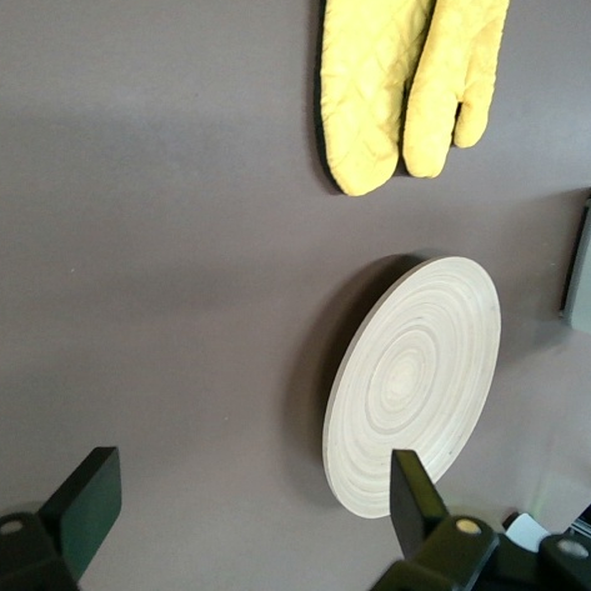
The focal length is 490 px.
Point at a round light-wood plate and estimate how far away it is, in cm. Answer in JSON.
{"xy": [410, 390], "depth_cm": 56.0}
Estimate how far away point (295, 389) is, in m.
0.455
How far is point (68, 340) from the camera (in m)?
0.306
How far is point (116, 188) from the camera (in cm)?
30.2
